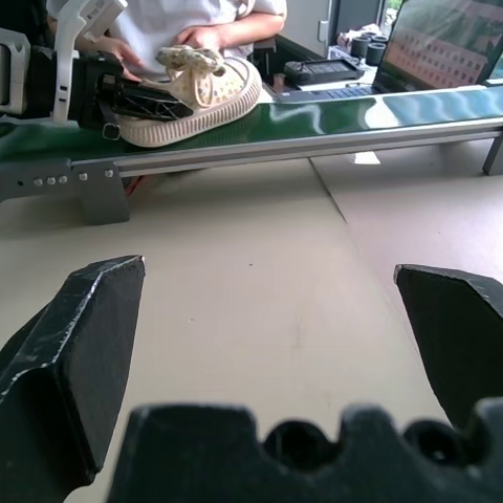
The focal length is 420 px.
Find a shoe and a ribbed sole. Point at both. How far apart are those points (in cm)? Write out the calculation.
Shoe: at (220, 88), depth ≈ 36.5 cm
Ribbed sole: at (144, 133), depth ≈ 34.5 cm
Gap across the image ≈ 7.7 cm
Depth gap = 36.5 − 34.5 = 2.0 cm
Distance = √(gap across the image² + depth gap²) = √(7.7² + 2.0²) = 8.0 cm
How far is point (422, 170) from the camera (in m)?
0.452
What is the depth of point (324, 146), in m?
0.367
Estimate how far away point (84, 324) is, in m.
0.065
